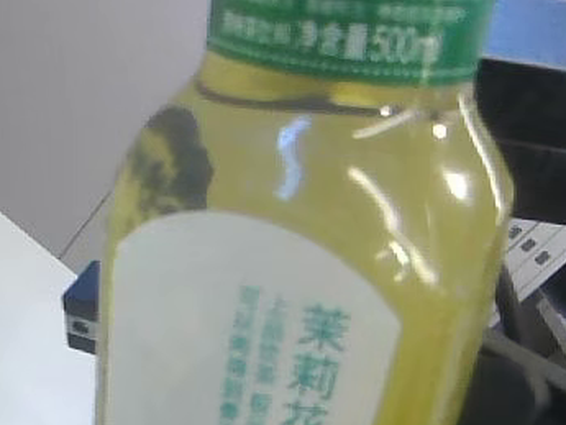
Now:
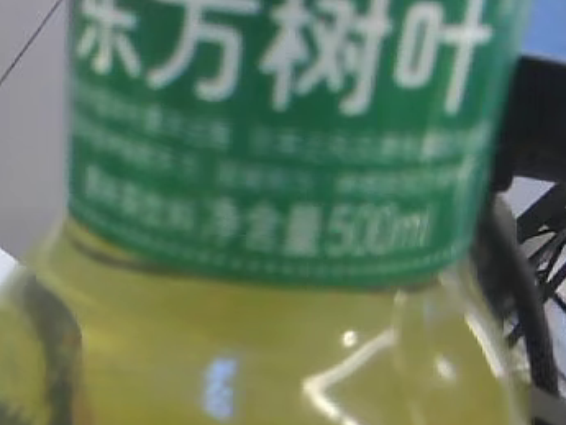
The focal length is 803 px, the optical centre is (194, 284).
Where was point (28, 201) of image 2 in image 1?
hidden
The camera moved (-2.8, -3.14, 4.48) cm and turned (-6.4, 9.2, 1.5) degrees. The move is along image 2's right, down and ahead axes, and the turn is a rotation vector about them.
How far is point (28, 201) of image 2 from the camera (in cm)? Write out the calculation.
Match in image 1: hidden, so can't triangulate
Estimated depth: about 127.2 cm
